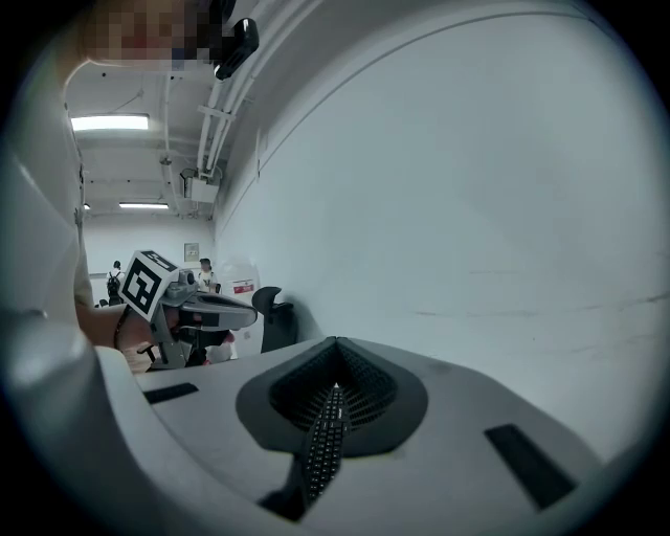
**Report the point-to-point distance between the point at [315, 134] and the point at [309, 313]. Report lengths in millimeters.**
926

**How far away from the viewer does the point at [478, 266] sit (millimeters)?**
304

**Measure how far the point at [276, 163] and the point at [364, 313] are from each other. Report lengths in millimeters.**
1119

